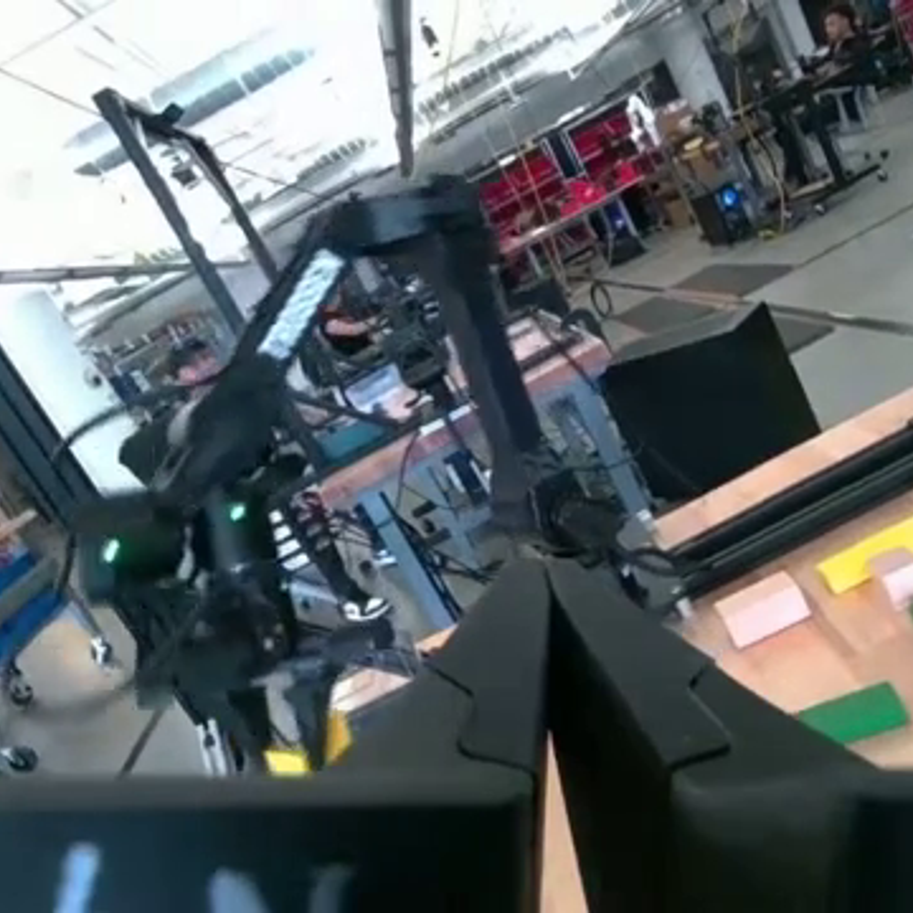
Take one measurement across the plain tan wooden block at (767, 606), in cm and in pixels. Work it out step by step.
True span ≈ 6.0 cm
Endpoints: (730, 625), (800, 590)
Span in the image = √((800 − 730)² + (625 − 590)²) = 78 px
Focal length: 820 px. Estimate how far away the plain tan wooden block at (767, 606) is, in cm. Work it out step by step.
Distance from the camera = focal length × true span ÷ span in the image = 820 × 6.0 ÷ 78 = 63.1 cm
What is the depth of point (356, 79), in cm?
474.1
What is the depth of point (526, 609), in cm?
8.5
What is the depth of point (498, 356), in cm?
67.7
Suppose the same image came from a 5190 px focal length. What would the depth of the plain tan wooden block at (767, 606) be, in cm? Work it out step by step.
Distance from the camera = focal length × true span ÷ span in the image = 5190 × 6.0 ÷ 78 = 399.2 cm
